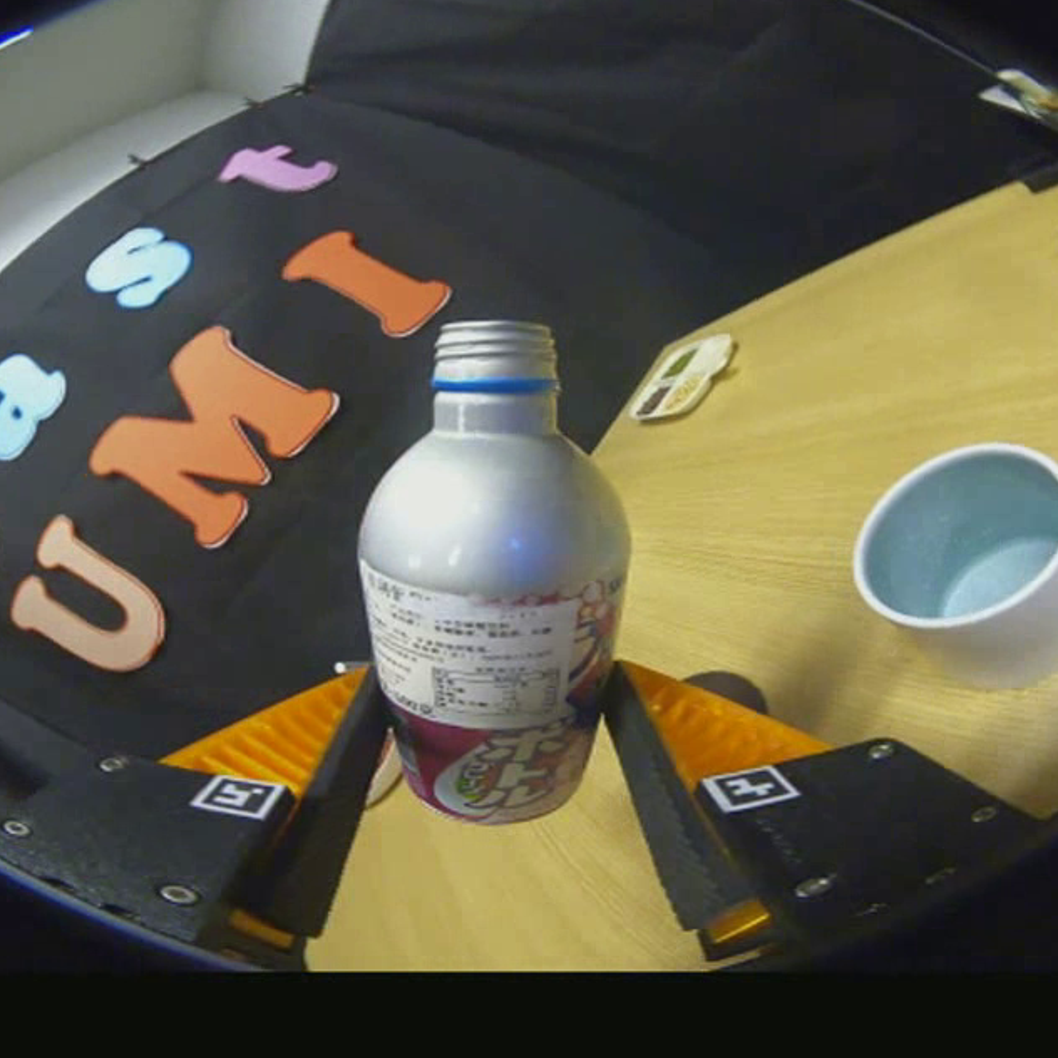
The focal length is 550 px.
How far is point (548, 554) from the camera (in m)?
0.101
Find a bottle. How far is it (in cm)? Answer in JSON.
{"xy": [496, 546], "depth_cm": 10.0}
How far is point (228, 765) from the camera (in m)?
0.087
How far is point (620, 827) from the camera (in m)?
0.211
